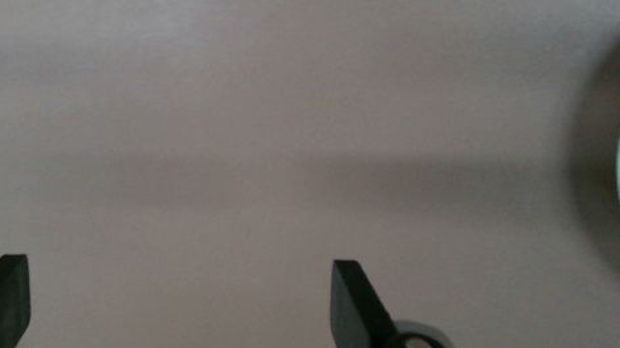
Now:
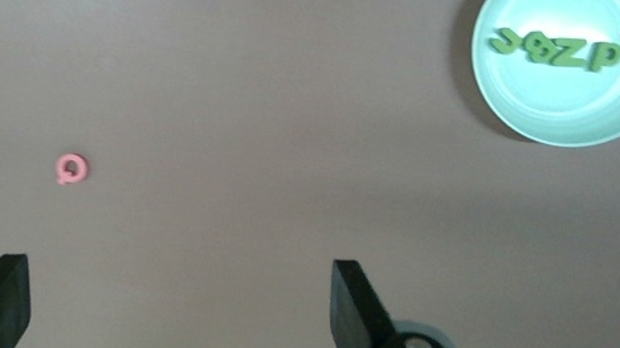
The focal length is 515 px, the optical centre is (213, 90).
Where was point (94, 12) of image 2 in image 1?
out of view
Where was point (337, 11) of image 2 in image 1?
[346, 119]
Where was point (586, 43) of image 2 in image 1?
out of view
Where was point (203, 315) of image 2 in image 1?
out of view
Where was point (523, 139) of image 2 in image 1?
out of view
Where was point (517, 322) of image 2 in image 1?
out of view
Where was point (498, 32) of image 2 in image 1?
out of view
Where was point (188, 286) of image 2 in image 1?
out of view
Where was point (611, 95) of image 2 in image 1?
out of view
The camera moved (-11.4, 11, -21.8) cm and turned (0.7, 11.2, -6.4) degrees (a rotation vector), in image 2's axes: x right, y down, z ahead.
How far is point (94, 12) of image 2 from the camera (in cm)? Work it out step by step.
In image 1: out of view, so can't triangulate
Estimated depth ≈ 56.0 cm
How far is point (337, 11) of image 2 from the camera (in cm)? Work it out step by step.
In image 1: (346, 119)
Lens distortion: small
Corrected for the turn = (346, 119) rotated by (-0.7, -11.2, 6.4) degrees = (239, 133)
Disparity in y = 133 - 11 = 122 px
Pixels from centre = 133 - 90 = 43 px
Depth = (focal length · move down - pixels from centre · move ahead) / disparity = (515 · 11 - 43 · (-21.8)) / 122 = (5665 - (-937.4)) / 122 = 6602.4 / 122 = 54.1 cm
